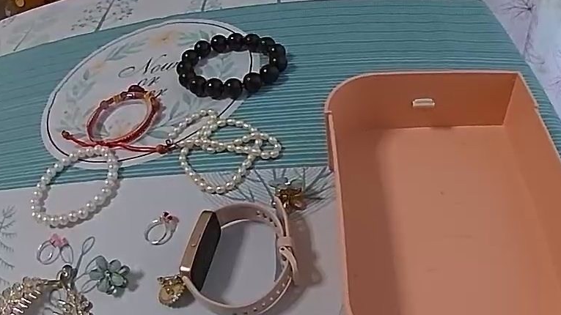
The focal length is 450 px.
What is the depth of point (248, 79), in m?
0.349
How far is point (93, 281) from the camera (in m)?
0.270
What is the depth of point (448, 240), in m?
0.245
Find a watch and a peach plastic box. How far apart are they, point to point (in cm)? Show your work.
Watch: at (204, 237), depth ≈ 25.6 cm
Peach plastic box: at (465, 231), depth ≈ 24.7 cm
Offset in the image plane ≈ 15.1 cm
Depth offset = 25.6 − 24.7 = 0.9 cm
Total distance = √(offset in the image plane² + depth offset²) = √(15.1² + 0.9²) = 15.1 cm
